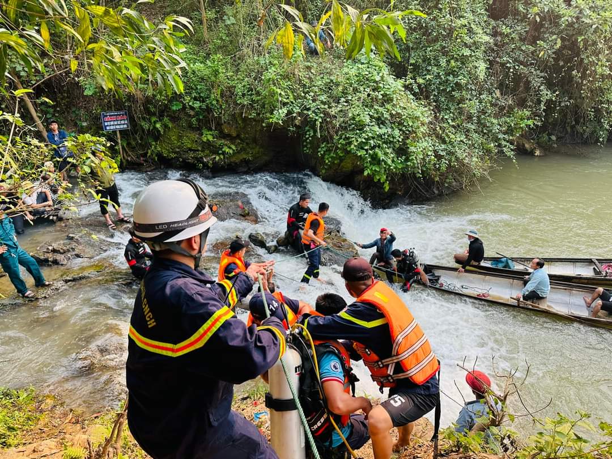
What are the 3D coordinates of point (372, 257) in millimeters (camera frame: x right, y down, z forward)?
(1626, 685, 9109)

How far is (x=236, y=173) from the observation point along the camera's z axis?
520 inches

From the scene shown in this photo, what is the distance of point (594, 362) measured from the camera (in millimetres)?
6457

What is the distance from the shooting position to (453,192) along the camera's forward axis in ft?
46.8

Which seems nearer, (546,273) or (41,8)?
(41,8)

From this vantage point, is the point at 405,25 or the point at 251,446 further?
the point at 405,25

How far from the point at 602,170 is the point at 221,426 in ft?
65.9

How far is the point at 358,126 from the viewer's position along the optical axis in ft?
37.7

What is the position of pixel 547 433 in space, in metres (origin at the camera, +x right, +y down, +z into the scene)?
(1.97, 1.67, 3.05)

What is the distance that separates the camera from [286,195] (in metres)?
12.6

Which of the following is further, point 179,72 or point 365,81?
point 365,81

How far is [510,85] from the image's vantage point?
51.8ft

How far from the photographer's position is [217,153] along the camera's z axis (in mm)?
12531

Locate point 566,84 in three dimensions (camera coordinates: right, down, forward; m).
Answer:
(11.63, -6.45, 16.62)

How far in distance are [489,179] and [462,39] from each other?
548 centimetres

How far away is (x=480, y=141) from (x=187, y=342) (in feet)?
47.0

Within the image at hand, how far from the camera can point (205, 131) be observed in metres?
12.4

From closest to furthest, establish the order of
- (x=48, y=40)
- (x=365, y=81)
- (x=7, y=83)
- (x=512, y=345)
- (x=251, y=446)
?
(x=251, y=446), (x=48, y=40), (x=512, y=345), (x=7, y=83), (x=365, y=81)

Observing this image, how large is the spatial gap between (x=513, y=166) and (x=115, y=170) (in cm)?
1731

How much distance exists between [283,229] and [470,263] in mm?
5092

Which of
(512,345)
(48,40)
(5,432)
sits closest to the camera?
(48,40)

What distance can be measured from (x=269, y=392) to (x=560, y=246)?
37.9ft

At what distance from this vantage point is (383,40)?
1.89 meters
